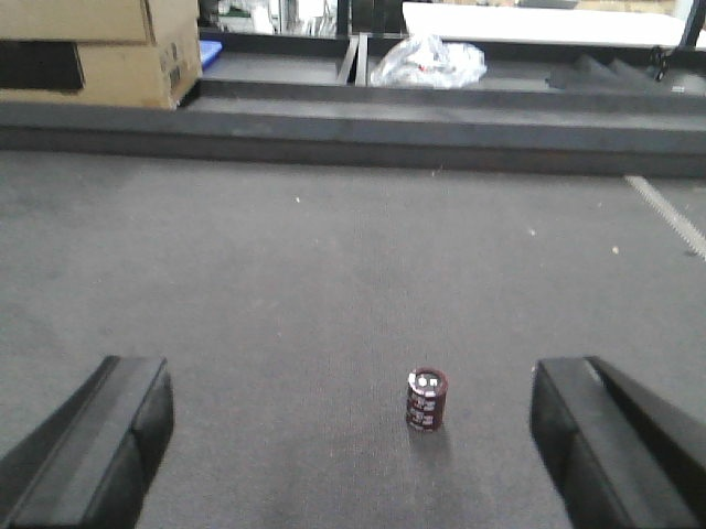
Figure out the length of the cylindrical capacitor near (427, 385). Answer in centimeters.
~4.8 centimeters

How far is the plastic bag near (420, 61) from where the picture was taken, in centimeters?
~142.2 centimeters

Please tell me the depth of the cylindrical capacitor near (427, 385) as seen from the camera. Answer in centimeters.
~42.3 centimeters

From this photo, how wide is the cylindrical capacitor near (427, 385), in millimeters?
~28 millimeters

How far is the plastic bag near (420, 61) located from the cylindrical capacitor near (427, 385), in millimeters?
~1167 millimeters

